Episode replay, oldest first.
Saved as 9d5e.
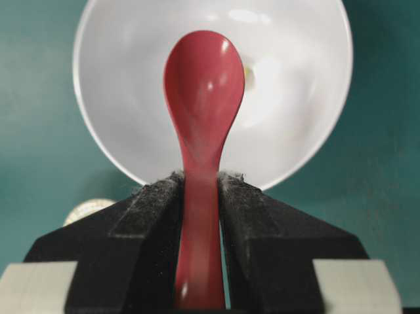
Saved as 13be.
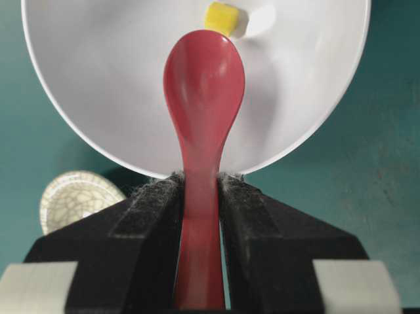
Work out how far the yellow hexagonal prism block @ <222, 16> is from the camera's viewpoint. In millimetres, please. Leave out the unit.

207

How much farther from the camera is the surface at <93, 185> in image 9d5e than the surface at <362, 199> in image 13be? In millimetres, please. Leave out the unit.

61

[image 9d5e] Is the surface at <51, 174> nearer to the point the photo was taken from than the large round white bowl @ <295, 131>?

No.

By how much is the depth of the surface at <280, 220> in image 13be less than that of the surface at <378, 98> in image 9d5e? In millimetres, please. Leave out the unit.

179

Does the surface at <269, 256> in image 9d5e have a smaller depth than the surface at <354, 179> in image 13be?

Yes.

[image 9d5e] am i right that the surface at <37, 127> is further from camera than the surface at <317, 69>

Yes.

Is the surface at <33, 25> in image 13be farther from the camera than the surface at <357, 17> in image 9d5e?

No.

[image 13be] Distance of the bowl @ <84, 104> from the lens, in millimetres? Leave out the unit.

197

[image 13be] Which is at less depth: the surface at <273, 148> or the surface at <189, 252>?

surface at <189, 252>

